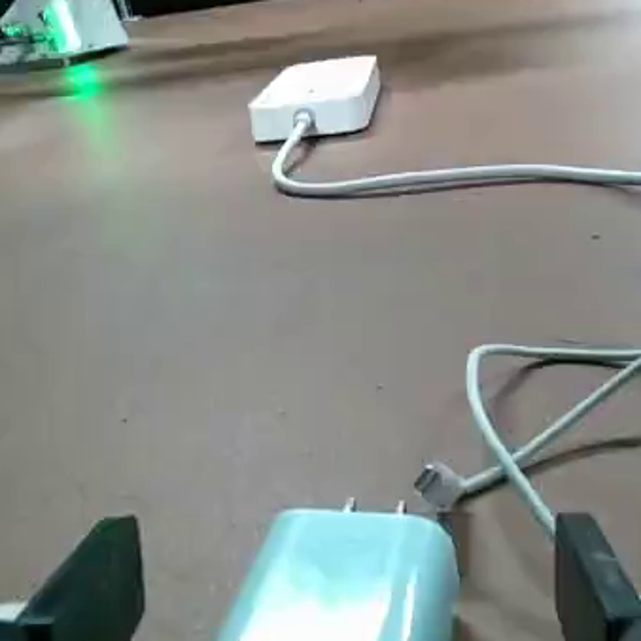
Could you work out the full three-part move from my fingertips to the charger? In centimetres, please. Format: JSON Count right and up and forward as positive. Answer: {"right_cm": 0, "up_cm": -1, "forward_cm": -2}
